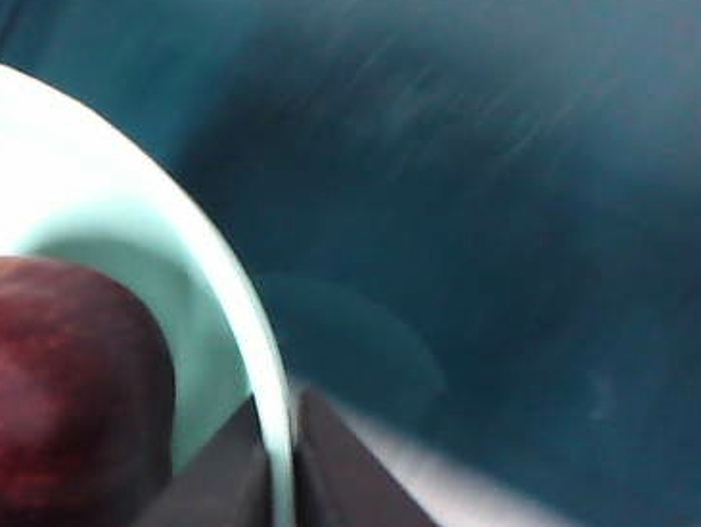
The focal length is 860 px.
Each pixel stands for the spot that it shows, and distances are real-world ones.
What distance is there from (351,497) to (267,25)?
17.6 centimetres

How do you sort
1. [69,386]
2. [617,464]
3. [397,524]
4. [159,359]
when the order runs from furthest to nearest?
[617,464]
[159,359]
[69,386]
[397,524]

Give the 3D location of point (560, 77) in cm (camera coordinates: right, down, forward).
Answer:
(5.3, -4.8, 22.3)

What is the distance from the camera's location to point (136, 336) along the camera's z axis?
0.135 meters

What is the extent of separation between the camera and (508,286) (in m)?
0.219

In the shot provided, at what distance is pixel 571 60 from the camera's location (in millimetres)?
224

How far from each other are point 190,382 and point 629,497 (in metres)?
0.112

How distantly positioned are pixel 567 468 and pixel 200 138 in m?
0.128

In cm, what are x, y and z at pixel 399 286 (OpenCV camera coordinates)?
(1.2, 0.6, 22.4)

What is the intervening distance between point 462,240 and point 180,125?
86mm

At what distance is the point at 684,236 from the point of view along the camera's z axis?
0.699ft

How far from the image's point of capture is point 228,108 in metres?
0.239

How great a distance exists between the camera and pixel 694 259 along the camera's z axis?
21.2cm

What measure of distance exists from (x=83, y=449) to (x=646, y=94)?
0.536ft

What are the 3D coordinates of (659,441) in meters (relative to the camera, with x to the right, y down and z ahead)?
(0.070, 0.041, 0.208)

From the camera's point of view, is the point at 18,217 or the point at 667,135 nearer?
the point at 18,217

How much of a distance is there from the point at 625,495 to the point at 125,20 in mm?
184

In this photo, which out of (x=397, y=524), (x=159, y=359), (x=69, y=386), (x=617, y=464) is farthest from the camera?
(x=617, y=464)

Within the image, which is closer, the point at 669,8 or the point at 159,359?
the point at 159,359

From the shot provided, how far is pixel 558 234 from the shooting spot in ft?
0.717

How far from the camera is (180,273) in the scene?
0.484ft

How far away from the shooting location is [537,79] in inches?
8.84

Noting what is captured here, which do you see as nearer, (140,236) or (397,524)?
(397,524)
